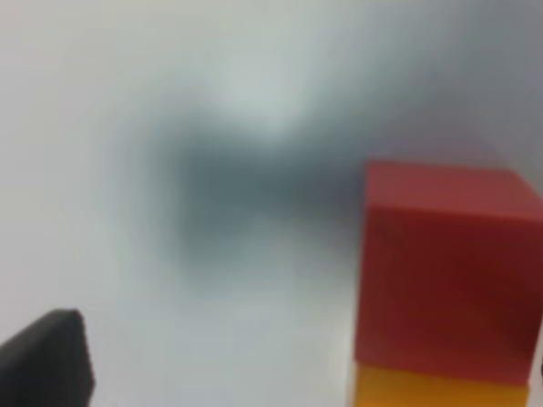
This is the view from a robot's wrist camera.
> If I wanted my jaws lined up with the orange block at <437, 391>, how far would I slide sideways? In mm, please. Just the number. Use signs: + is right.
+30
